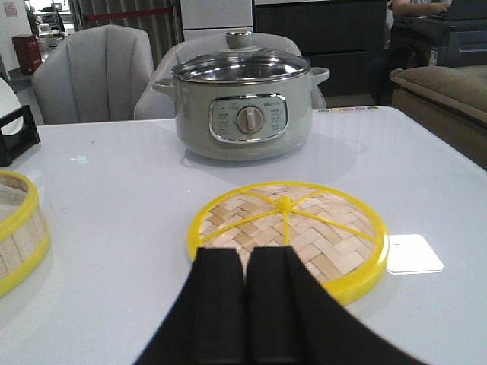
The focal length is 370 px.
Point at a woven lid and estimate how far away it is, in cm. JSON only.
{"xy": [335, 233], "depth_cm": 38.3}
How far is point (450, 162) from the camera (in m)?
0.59
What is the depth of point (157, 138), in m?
0.76
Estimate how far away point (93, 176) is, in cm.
60.7
